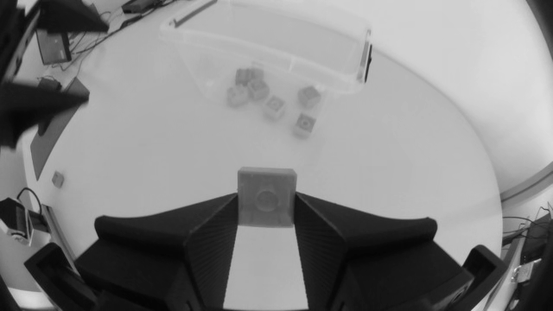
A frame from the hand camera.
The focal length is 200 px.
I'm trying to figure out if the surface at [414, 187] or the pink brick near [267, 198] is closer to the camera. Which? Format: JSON {"answer": "pink brick near [267, 198]"}
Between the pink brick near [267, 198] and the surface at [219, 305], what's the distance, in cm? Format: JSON {"answer_cm": 5.9}
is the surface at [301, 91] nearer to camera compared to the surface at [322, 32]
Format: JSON {"answer": true}
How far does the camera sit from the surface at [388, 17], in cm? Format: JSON {"answer_cm": 37.7}
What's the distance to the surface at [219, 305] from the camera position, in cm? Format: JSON {"answer_cm": 6.2}
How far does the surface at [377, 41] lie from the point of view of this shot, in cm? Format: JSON {"answer_cm": 46.0}
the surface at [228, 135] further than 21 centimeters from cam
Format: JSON {"answer": true}
